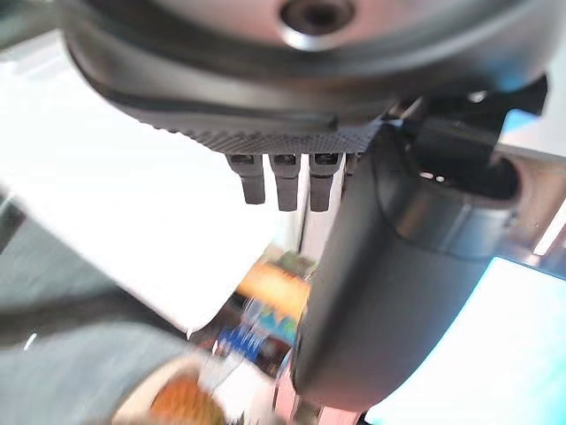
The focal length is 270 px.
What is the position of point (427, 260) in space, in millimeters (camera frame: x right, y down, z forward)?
(30, 8, 61)

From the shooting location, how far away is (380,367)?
0.081 metres

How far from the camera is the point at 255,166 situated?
0.449ft

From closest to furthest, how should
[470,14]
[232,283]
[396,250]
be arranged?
[470,14]
[396,250]
[232,283]

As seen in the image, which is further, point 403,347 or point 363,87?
point 403,347

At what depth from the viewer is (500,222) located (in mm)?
55

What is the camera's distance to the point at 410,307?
0.069 meters

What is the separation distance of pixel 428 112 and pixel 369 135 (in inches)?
0.76

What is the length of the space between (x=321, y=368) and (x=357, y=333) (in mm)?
22

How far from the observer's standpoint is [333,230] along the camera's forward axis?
82 millimetres

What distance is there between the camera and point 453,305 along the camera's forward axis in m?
0.068

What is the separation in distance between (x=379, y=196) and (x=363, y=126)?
0.060 ft

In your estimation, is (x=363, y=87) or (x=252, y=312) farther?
(x=252, y=312)

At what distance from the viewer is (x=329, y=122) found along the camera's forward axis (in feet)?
0.204

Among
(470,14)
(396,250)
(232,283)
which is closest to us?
(470,14)

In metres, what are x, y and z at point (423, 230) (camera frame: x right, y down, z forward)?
(0.027, 0.001, 0.057)

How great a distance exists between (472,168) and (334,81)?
3.2 centimetres

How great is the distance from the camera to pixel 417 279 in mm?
64

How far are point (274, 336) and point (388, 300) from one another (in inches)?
15.85

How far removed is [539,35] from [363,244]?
5.0 cm

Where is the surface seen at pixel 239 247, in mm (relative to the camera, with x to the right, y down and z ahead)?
(-100, 41, 468)

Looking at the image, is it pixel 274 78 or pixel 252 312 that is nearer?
pixel 274 78

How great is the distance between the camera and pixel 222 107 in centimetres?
5.9
